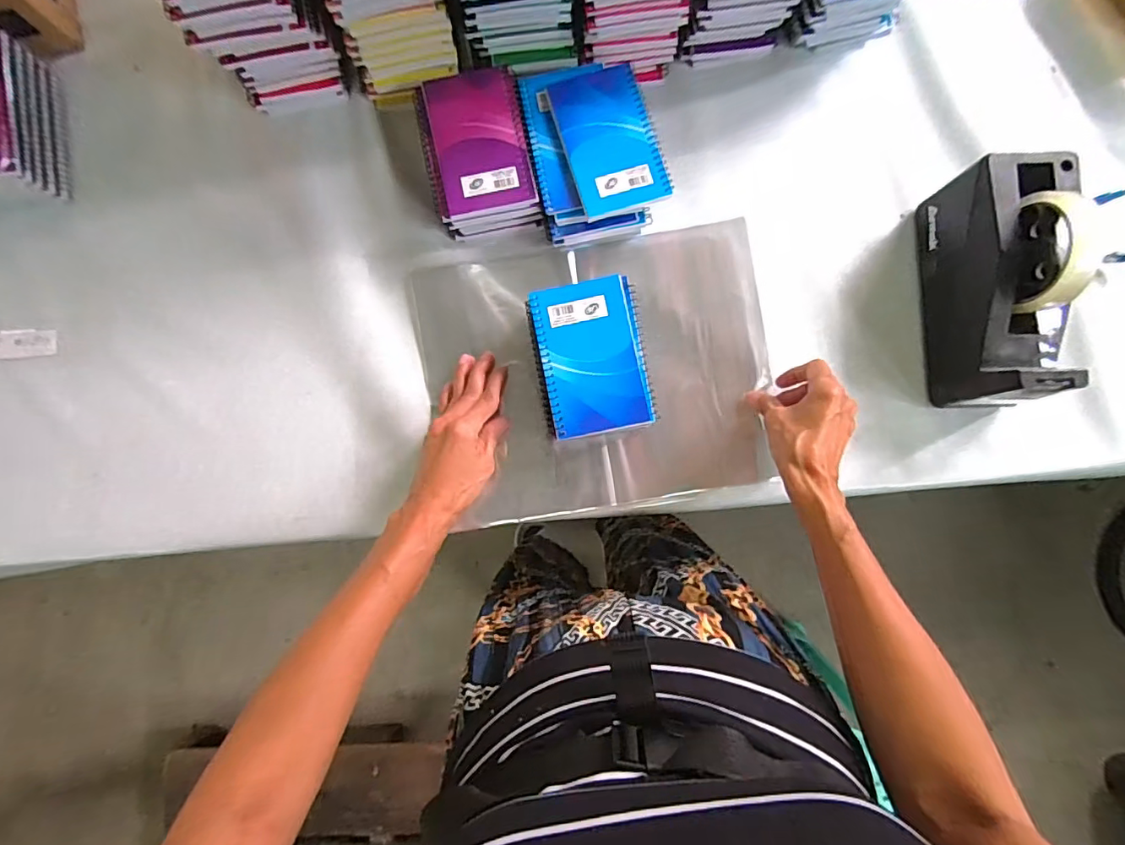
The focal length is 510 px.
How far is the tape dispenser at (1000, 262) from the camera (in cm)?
44.5
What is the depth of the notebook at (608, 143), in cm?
47.2
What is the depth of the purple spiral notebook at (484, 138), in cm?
47.6
